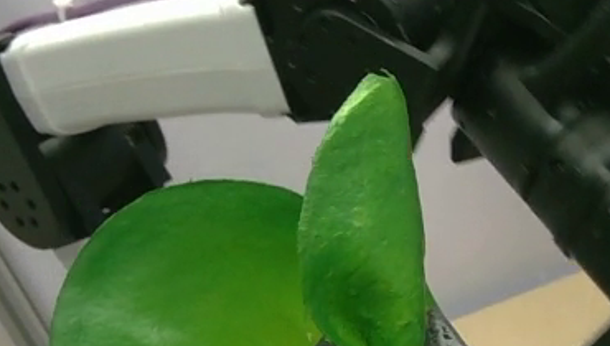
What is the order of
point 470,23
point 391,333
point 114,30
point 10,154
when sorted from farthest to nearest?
point 10,154, point 114,30, point 470,23, point 391,333

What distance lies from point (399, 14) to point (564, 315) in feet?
1.901

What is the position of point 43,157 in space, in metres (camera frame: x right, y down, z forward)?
(-0.143, -0.009, 0.421)

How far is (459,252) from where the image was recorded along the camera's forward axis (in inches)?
31.82

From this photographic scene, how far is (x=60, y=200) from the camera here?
42.9 cm

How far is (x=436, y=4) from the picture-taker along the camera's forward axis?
267mm

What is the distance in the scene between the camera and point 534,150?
24.1cm

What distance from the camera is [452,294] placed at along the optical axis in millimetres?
828

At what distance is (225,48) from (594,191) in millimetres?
164

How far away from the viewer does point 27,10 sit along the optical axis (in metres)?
0.763

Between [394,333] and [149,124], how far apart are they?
390 millimetres

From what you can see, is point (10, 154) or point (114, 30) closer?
point (114, 30)

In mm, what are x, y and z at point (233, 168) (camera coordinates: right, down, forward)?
(-72, -5, 769)

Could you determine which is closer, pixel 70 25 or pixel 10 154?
pixel 70 25

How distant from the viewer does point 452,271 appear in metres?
0.817

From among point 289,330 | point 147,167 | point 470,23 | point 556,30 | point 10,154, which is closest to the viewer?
point 289,330

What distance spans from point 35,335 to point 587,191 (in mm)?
780

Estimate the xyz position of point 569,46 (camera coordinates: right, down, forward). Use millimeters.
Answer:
(84, -40, 217)

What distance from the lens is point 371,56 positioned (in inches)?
10.11

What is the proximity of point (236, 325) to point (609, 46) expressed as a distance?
0.138 m

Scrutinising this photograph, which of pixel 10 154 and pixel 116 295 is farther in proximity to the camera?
pixel 10 154

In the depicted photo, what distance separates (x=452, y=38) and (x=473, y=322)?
0.594m

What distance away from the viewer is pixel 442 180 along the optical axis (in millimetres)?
778
